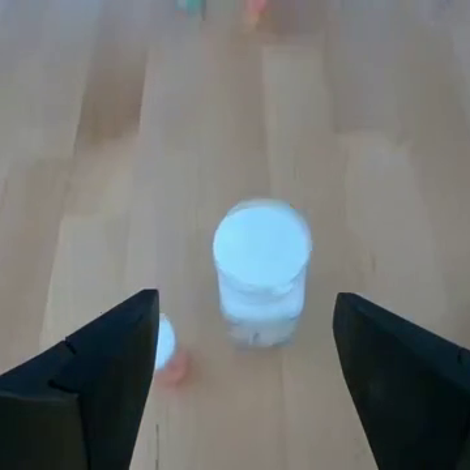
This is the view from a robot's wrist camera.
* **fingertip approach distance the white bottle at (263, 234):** 64 mm
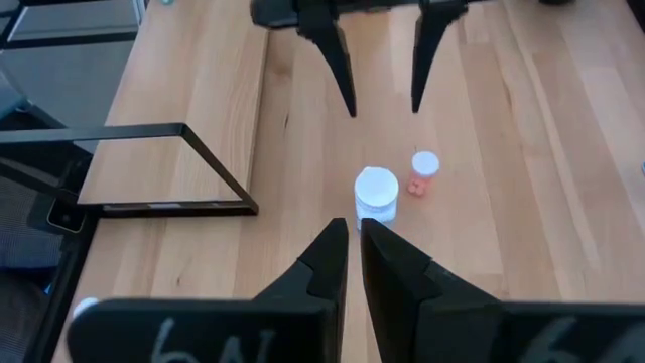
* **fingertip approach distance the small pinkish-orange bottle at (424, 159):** 214 mm
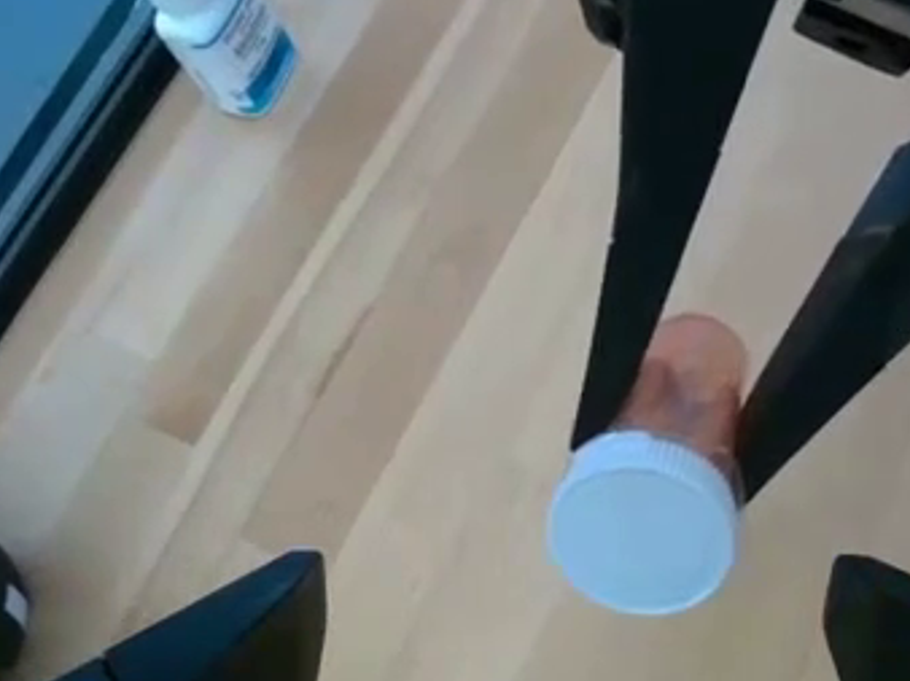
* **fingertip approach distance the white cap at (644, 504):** 15 mm
